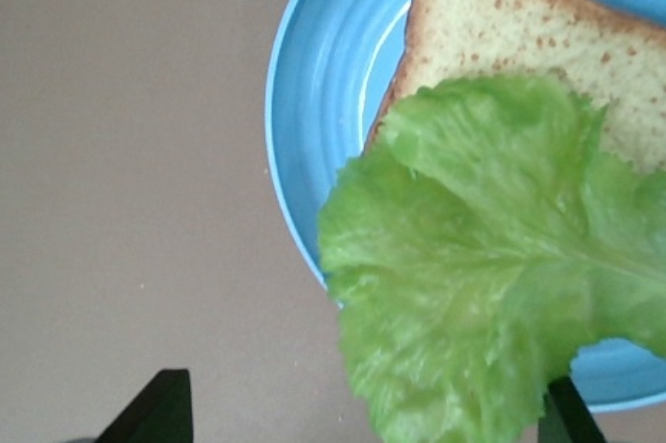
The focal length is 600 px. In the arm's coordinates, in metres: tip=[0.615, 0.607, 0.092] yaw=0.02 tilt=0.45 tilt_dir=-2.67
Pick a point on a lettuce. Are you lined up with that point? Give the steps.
Lettuce: at (490, 244)
Where the gripper would land: (473, 249)
Offset right in the picture ~ 0.032 m
Offset up in the picture ~ 0.047 m
Picture right, in the arm's axes = (cos(yaw), sin(yaw)) = (cos(0.02), sin(0.02)) = (1.000, 0.020)
Picture up, in the arm's axes = (-sin(yaw), cos(yaw)) = (-0.020, 1.000)
Move = offset right * picture right + offset up * picture up = 0.032 * (1.000, 0.020) + 0.047 * (-0.020, 1.000) = (0.031, 0.048) m
Goal = tip + move = (0.615, 0.607) + (0.031, 0.048) = (0.646, 0.655) m
Length of the move = sqrt(0.031**2 + 0.048**2) = 0.057 m
Lined up (within 0.02 m)? 0.057 >= 0.02, so no
